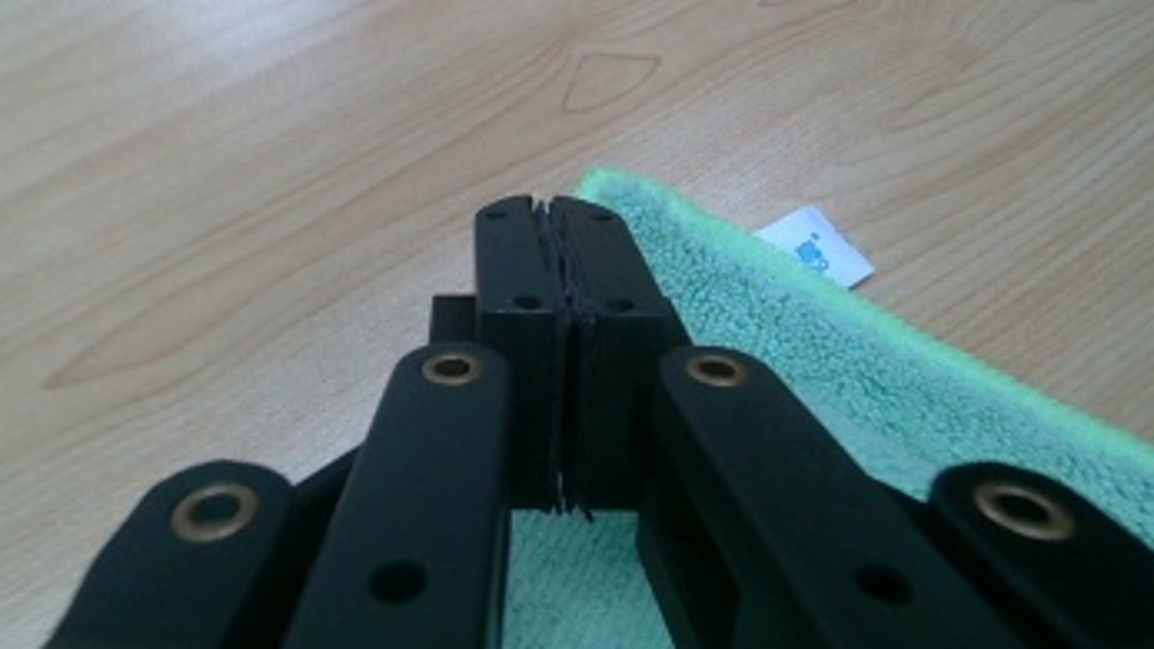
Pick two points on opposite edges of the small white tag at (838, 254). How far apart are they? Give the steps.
True size: about 2.2 cm
Opposite edges: (783, 219), (870, 274)
Size in the image = sqrt((870 - 783)^2 + (274 - 219)^2) = 103 px
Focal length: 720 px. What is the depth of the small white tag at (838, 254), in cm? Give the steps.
Distance = focal length * true size / size in the image = 720 * 2.2 / 103 = 15.4 cm
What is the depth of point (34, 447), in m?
0.134
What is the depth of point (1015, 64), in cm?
19.1
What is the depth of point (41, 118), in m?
0.168
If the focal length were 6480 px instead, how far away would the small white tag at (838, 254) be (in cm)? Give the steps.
Distance = focal length * true size / size in the image = 6480 * 2.2 / 103 = 138.4 cm
